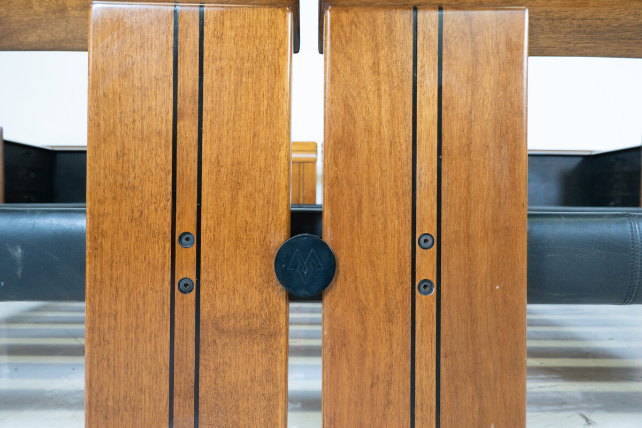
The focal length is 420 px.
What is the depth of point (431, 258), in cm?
31.7
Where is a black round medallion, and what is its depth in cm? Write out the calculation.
Pixel: (305, 265)
Edges: (299, 235), (311, 295)
Size in the image = √((311 - 299)² + (295 - 235)²) = 61 px
Real size ≈ 4.5 cm
Distance = focal length × real size / size in the image = 420 × 4.5 / 61 = 31.0 cm
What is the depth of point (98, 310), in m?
0.314
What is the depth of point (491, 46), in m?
0.319
